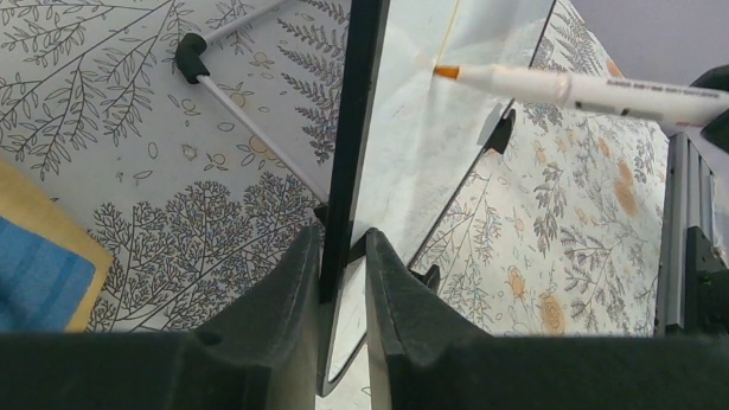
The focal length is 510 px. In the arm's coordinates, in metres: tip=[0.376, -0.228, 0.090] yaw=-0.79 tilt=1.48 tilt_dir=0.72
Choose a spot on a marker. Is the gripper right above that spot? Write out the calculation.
Marker: at (673, 104)
Where the gripper would land: (345, 239)
Offset right in the picture ≈ 0.049 m
Offset up in the picture ≈ 0.022 m
Picture right, in the arm's axes = (cos(yaw), sin(yaw)) = (cos(-0.79), sin(-0.79)) = (0.704, -0.710)
Picture up, in the arm's axes = (-sin(yaw), cos(yaw)) = (0.710, 0.704)
Move = offset right × picture right + offset up × picture up = 0.049 × (0.704, -0.710) + 0.022 × (0.710, 0.704) = (0.050, -0.019) m
Goal = tip + move = (0.376, -0.228) + (0.050, -0.019) = (0.426, -0.247) m
Length of the move = √(0.050² + (-0.019)²) = 0.053 m
Lined up (within 0.02 m)? 0.053 ≥ 0.02, so no
